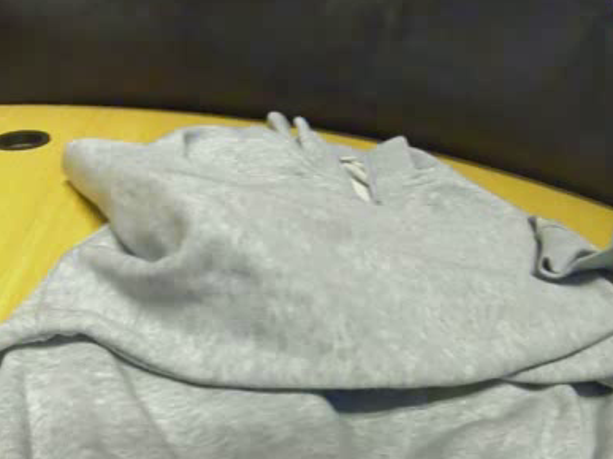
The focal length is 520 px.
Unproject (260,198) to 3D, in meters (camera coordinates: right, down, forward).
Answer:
(-0.021, -0.017, 0.245)

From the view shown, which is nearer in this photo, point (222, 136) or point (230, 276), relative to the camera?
point (230, 276)

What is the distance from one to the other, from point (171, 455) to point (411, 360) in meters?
0.104

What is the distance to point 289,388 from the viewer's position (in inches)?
7.03

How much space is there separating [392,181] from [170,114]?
0.247 m

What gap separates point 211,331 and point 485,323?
0.133 metres

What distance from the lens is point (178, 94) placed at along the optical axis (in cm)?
52.4

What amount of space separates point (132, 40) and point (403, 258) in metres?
0.393

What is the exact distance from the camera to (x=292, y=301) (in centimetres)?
18.6

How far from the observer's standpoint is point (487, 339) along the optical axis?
223mm

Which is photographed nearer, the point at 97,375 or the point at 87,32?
the point at 97,375

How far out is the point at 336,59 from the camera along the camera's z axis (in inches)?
21.17

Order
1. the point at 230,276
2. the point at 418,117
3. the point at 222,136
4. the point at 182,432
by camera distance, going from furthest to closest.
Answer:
the point at 418,117 > the point at 222,136 > the point at 230,276 > the point at 182,432

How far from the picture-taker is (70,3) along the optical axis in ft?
1.437

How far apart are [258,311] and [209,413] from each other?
4.6 centimetres

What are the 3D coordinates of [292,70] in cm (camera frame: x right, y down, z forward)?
(-0.3, -19.7, 53.7)

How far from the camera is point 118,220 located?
0.231m

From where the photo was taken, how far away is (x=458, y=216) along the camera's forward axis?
37.1cm

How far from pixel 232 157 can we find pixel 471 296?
0.710ft

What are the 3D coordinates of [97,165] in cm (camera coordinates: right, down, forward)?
(-11.5, -4.5, 27.0)

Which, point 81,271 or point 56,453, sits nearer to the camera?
point 56,453

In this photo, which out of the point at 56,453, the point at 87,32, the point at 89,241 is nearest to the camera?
the point at 56,453

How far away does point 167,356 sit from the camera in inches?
6.86
